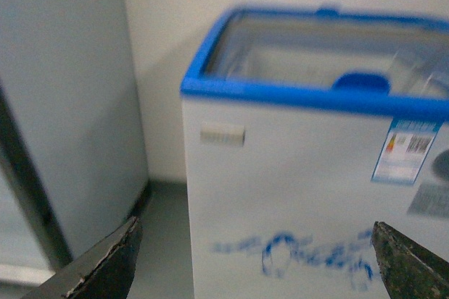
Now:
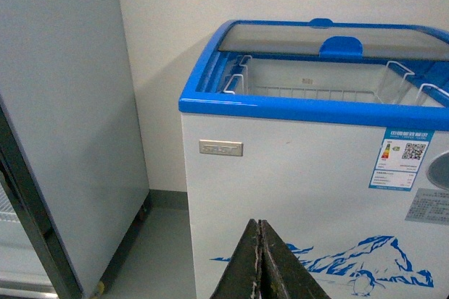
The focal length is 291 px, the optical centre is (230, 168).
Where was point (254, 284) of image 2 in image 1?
on the gripper
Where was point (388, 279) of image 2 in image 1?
hidden
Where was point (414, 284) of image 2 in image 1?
hidden
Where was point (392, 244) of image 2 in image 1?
hidden
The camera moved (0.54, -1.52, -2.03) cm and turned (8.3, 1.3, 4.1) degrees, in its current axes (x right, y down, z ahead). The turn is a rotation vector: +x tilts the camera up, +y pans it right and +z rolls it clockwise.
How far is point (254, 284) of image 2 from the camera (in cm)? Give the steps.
In image 1: it moves with the camera, so can't triangulate
Depth by eye ≈ 6.9 cm
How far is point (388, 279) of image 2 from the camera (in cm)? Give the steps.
In image 1: hidden, so can't triangulate
Depth by eye ≈ 56.9 cm
